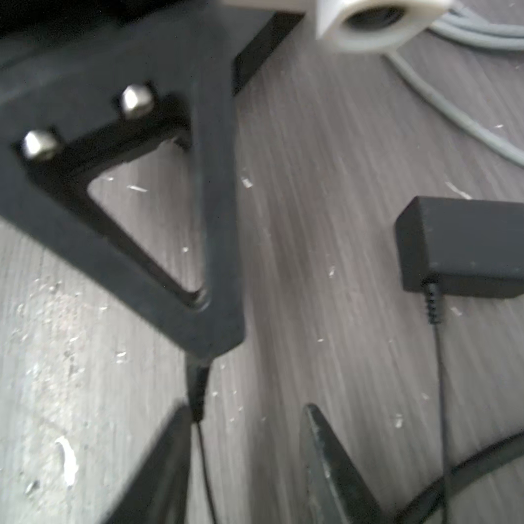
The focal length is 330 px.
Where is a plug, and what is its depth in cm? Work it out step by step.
Position in the image: (469, 243)
Edge pixels: (473, 296), (479, 200)
Apparent size = sqrt((479 - 473)^2 + (296 - 200)^2) = 96 px
Actual size: about 4.0 cm
Depth = focal length * actual size / apparent size = 330 * 4.0 / 96 = 13.8 cm
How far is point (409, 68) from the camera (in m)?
0.210
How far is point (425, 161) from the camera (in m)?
0.187
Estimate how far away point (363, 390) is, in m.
0.136
